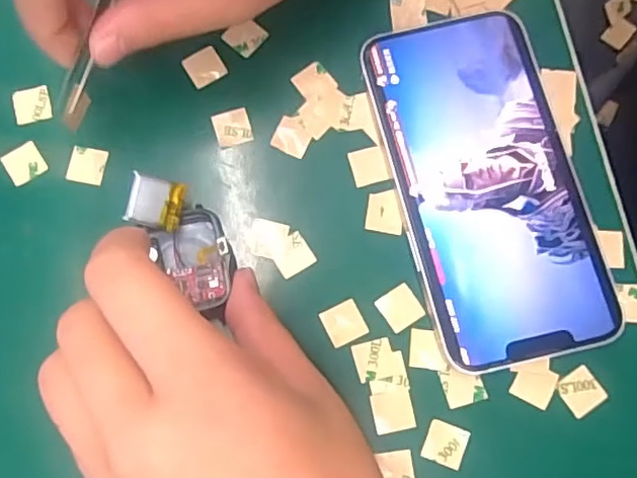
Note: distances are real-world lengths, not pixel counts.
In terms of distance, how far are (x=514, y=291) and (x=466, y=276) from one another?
19mm

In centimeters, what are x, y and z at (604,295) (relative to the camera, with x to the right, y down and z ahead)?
(10.9, 2.2, 23.4)

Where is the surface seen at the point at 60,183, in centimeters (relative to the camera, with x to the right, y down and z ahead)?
(-10.8, -2.3, 24.2)

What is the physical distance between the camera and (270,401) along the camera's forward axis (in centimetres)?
15.7

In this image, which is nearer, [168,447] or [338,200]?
[168,447]

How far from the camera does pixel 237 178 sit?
24.8 cm

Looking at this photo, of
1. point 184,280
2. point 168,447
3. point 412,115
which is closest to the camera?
point 168,447

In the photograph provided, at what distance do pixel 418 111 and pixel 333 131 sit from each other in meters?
0.036

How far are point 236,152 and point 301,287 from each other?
0.064 meters

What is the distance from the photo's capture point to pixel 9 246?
234mm

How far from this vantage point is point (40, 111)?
0.818 ft

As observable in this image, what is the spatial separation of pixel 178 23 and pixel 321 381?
136 millimetres

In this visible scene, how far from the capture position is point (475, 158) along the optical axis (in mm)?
246

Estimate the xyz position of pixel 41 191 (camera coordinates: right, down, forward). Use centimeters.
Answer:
(-11.6, -2.0, 24.0)

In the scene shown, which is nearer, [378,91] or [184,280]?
[184,280]

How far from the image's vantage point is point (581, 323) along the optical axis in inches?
9.11

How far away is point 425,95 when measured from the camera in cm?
25.1

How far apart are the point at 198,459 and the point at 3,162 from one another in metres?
0.165

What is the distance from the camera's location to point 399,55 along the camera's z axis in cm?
25.5

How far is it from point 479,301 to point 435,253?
2.5 cm

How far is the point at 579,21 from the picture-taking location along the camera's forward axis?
39.2 cm

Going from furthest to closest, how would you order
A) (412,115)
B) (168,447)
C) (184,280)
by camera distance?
(412,115)
(184,280)
(168,447)

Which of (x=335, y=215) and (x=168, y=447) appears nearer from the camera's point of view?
(x=168, y=447)
